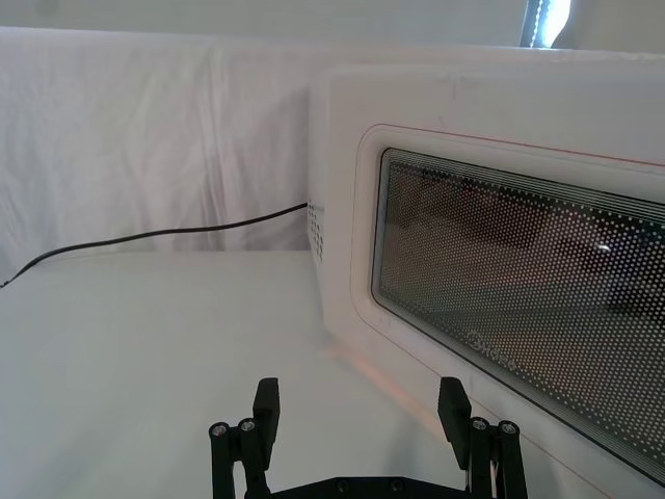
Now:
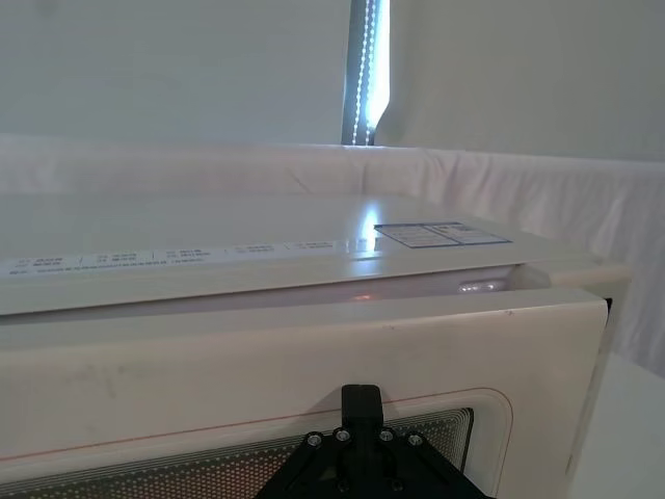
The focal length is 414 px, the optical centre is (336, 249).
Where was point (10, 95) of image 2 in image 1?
[279, 24]
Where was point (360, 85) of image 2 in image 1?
[540, 6]
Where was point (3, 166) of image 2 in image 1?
[309, 58]
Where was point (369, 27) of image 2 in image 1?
out of view
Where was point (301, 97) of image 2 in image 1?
[487, 19]
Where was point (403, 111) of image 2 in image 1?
[580, 29]
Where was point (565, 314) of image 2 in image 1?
out of view
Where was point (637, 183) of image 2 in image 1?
out of view
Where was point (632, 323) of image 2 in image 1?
out of view
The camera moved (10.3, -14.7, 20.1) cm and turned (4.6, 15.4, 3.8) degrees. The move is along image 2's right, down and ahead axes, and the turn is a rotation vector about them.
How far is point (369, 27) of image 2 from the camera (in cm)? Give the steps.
Same point in image 1: out of view, so can't triangulate
Estimated depth ≈ 70.7 cm
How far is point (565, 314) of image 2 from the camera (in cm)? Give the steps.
Same point in image 1: out of view, so can't triangulate
Estimated depth ≈ 20.2 cm
